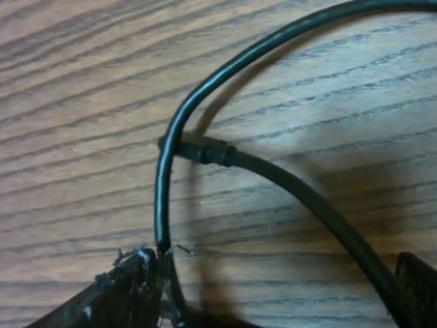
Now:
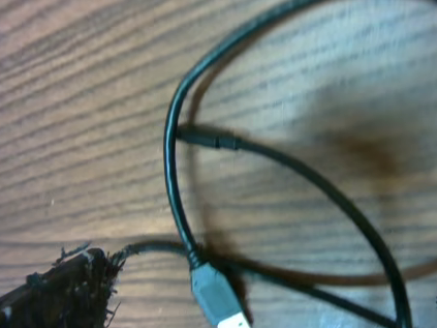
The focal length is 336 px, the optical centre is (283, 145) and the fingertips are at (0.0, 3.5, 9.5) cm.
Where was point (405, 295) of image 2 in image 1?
out of view
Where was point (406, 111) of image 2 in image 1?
[426, 152]
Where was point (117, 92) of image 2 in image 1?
[91, 107]
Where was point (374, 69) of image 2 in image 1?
[392, 102]
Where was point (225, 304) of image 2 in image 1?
out of view
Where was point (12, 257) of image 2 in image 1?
out of view
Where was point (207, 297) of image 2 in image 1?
out of view
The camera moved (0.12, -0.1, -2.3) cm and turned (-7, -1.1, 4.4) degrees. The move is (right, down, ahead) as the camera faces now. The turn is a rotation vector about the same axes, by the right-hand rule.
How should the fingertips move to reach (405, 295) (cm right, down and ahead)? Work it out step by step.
Match in image 1: out of view, so can't triangulate
Depth ≈ 13.7 cm
Right of the camera = (x − centre x) × depth ÷ focal length = (405 − 283) × 13.7 ÷ 336 = 5.0 cm
Down from the camera = (y − centre y) × depth ÷ focal length = (295 − 145) × 13.7 ÷ 336 = 6.1 cm
From the fingertips = (right, down, depth) − fingertips = (5.0, 6.1, 13.7) − (0.0, 3.5, 9.5) = (5.0, 2.6, 4.2) cm
Between the fingers? no
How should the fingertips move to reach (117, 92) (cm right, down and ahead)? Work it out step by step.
Match in image 1: (91, 107)
Lens distortion: small
Without the rotation = (91, 107) rotated by (7, 1.1, -4.4) degrees = (92, 80)
Disparity in x = 92 − 117 = -25 px
Pixels from centre = 92 − 283 = -191 px
Depth = (focal length × move right − pixels from centre × move ahead) ÷ disparity = (336 × 0.12 − (-191) × (-2.3)) ÷ (-25) = (40.32 − 439.3) ÷ (-25) = -398.98 ÷ (-25) = 16.0 cm
Right of the camera = (x − centre x) × depth ÷ focal length = (117 − 283) × 16.0 ÷ 336 = -7.9 cm
Down from the camera = (y − centre y) × depth ÷ focal length = (92 − 145) × 16.0 ÷ 336 = -2.5 cm
From the fingertips = (right, down, depth) − fingertips = (-7.9, -2.5, 16.0) − (0.0, 3.5, 9.5) = (-7.9, -6.0, 6.5) cm
Between the fingers? no
